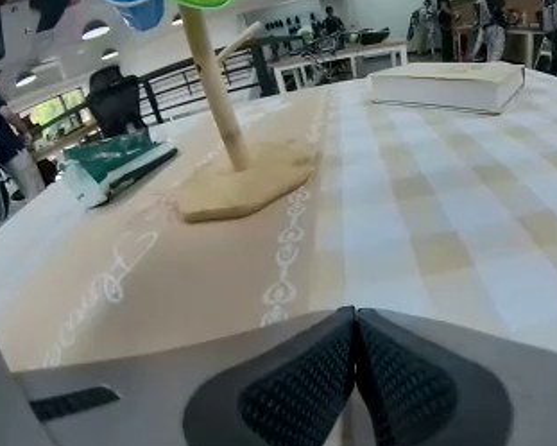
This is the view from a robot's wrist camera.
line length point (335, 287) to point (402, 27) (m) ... 5.449
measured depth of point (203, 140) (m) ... 0.497
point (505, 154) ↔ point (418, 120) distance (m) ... 0.139
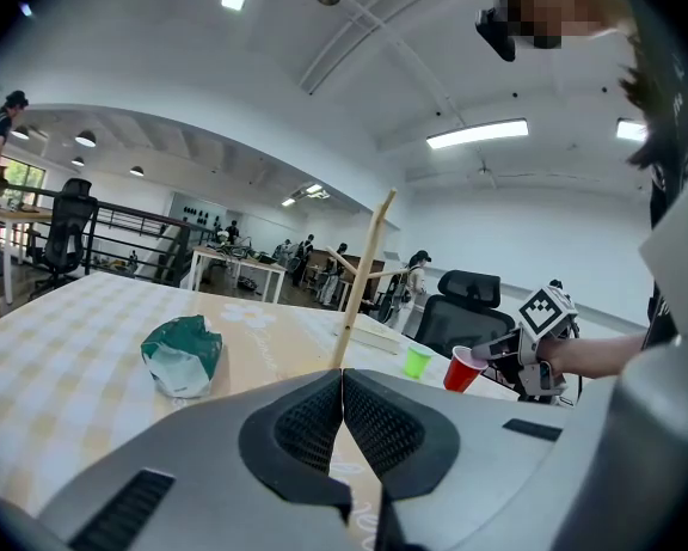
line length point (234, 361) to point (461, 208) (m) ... 4.069
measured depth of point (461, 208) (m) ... 3.114
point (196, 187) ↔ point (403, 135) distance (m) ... 5.162
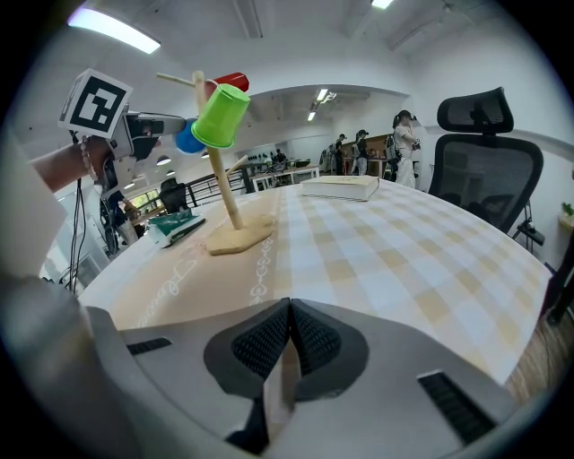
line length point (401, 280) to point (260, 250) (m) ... 0.193
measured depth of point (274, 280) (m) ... 0.154
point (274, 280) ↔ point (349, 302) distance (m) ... 0.085
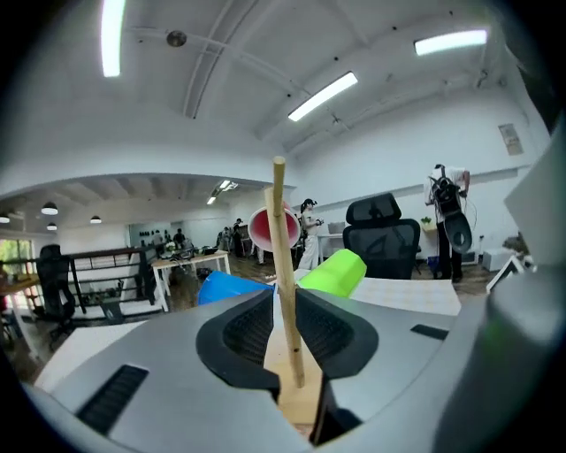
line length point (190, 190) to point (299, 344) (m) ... 5.573
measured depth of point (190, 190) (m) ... 4.298
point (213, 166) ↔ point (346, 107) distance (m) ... 3.108
